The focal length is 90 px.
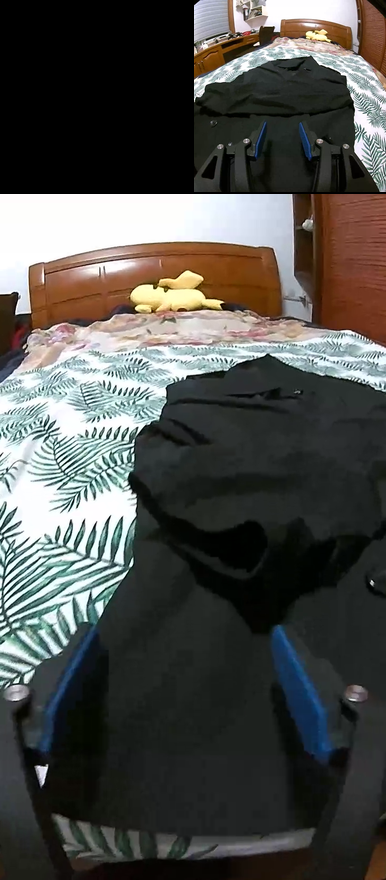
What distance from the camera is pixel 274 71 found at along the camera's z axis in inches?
14.67

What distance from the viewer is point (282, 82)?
0.309m

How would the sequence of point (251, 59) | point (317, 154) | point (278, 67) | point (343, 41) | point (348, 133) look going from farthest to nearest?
1. point (343, 41)
2. point (251, 59)
3. point (278, 67)
4. point (348, 133)
5. point (317, 154)

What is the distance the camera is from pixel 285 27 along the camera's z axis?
150.6 cm

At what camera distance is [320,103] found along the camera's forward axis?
0.231m

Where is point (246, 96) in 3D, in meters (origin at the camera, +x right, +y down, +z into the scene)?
(-0.121, 0.002, 0.232)

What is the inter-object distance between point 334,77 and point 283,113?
0.271 metres

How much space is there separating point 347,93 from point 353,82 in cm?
17.0

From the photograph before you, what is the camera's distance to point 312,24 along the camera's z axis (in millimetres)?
1356

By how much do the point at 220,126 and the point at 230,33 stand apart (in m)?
2.059

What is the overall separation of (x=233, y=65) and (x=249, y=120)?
0.523 m

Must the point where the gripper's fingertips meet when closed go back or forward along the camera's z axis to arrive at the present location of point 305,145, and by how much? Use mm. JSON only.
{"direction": "back", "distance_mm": 45}

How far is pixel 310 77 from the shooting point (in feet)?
1.144

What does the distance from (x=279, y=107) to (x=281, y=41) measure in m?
1.396

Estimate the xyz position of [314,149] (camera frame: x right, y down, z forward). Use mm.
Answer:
(23, 47, 70)

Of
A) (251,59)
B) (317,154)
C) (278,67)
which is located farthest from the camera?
(251,59)

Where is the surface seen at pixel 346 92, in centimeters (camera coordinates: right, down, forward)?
(18.3, -1.2, 25.5)

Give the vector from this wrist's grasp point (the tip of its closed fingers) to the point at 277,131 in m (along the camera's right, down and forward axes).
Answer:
(-0.015, 0.030, 0.048)

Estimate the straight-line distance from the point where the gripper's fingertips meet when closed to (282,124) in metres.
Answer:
0.067

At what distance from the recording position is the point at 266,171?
0.107 metres

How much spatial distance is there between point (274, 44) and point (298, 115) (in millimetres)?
1186

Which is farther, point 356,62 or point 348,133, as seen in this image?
point 356,62

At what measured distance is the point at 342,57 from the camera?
2.275 feet

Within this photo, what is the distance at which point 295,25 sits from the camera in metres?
1.438

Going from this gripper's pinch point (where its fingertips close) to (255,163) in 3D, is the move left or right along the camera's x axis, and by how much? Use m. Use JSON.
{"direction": "left", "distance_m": 0.047}

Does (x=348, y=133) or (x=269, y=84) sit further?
(x=269, y=84)
